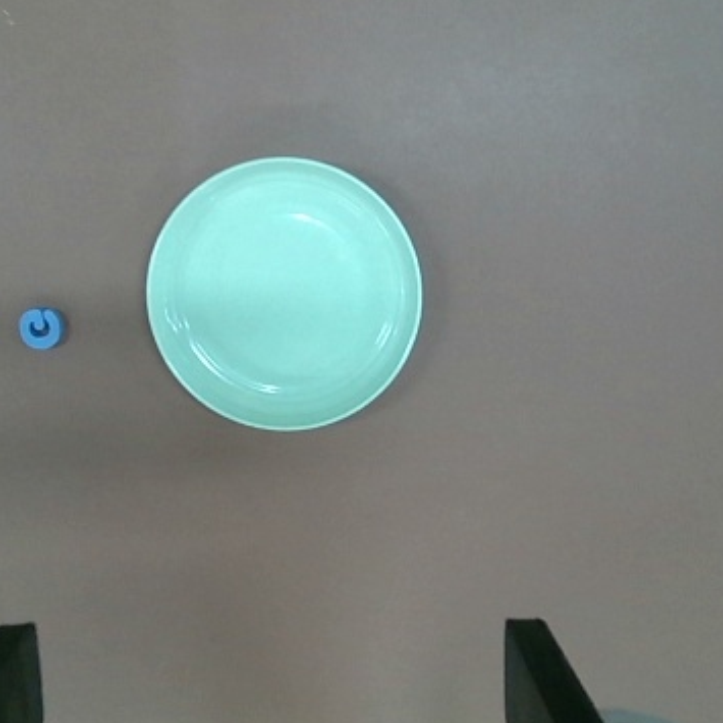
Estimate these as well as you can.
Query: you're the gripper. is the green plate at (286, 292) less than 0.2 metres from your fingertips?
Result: nope
